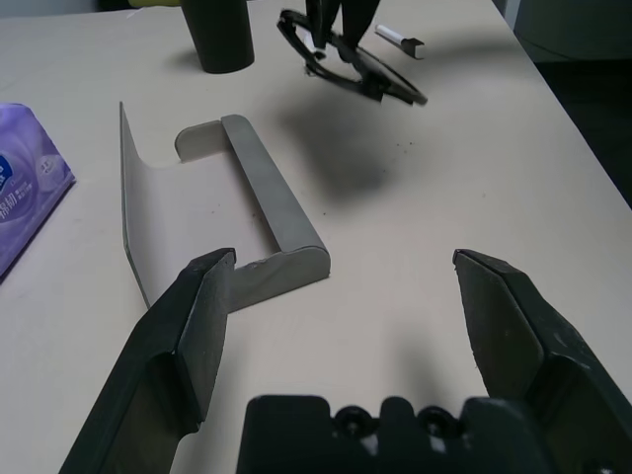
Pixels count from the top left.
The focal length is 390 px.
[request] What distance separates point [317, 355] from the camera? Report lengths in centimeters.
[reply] It's about 16.4cm away.
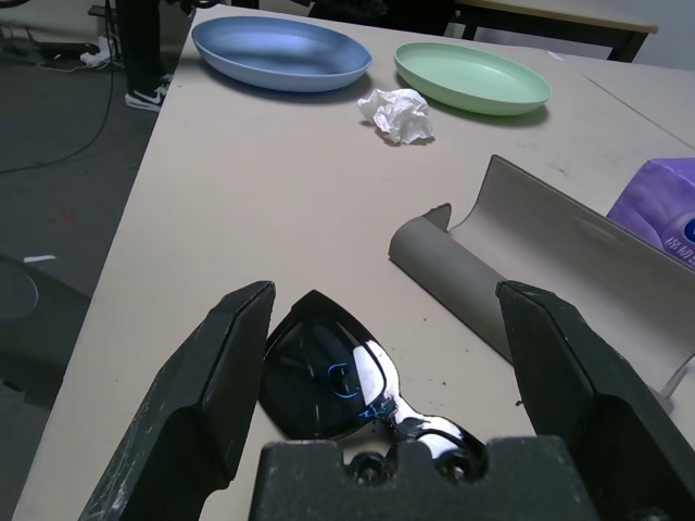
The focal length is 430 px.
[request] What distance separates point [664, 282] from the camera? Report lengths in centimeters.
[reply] It's about 22.3cm away.
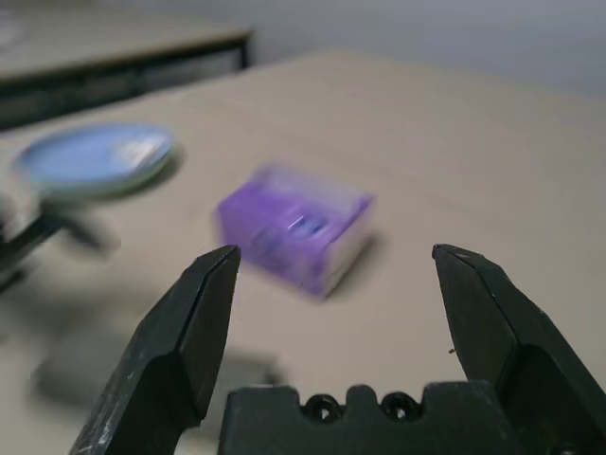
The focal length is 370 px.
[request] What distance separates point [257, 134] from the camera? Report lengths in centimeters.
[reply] It's about 64.2cm away.
